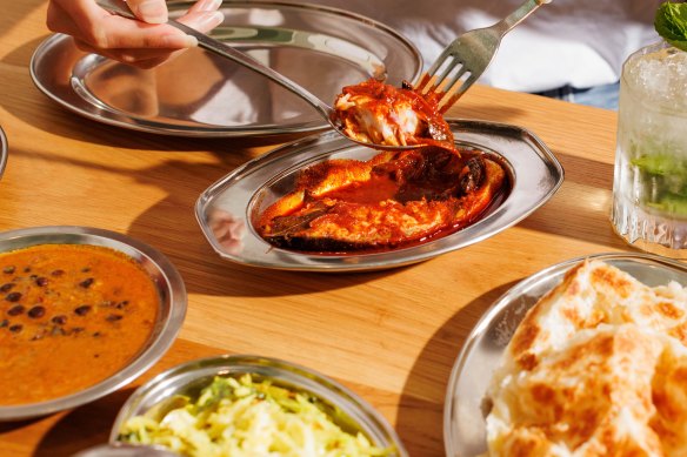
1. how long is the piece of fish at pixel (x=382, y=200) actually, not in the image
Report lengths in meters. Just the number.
0.150
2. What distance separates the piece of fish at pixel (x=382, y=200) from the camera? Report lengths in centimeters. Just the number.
80.1
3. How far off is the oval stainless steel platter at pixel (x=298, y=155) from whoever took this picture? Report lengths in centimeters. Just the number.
84.3
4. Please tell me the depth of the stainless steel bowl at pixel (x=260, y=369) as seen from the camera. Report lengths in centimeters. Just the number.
65.8
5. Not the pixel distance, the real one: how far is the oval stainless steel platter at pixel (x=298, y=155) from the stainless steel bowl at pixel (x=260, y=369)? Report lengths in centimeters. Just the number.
21.8
